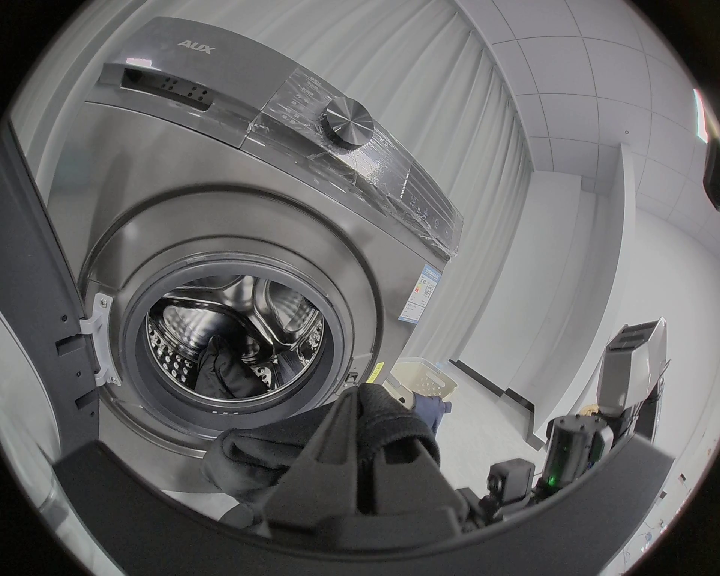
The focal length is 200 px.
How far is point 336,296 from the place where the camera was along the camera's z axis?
0.877 ft

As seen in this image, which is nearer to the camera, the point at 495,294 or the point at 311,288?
the point at 311,288

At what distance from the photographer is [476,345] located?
207.8 centimetres

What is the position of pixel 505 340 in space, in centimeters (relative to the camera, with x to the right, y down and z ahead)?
(166.3, 60.7, 186.7)

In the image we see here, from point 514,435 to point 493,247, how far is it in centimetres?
169.3

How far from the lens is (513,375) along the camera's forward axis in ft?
5.65

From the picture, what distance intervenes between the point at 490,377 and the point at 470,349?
41.3cm

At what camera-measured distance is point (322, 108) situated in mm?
153

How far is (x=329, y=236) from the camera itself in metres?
0.23

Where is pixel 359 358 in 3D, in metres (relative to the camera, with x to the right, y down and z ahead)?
(-0.001, 0.127, 0.336)

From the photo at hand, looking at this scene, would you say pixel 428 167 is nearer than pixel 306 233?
No

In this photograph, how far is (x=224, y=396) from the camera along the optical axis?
1.165 feet

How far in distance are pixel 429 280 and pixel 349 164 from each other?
24.6cm

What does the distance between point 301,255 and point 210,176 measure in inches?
5.01

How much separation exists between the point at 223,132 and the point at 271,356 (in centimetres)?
59.5

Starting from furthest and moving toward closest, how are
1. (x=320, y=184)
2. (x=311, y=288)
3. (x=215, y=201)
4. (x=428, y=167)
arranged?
1. (x=428, y=167)
2. (x=311, y=288)
3. (x=320, y=184)
4. (x=215, y=201)

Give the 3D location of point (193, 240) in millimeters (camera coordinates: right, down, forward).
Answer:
(-166, -46, 154)

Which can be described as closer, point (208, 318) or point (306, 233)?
point (306, 233)

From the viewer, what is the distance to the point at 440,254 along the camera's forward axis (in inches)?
13.20

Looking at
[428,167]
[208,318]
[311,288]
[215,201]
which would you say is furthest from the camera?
[428,167]

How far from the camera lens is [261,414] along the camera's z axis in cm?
30.7

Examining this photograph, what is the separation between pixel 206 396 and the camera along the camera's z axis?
27.8 centimetres

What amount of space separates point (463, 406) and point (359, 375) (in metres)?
1.48
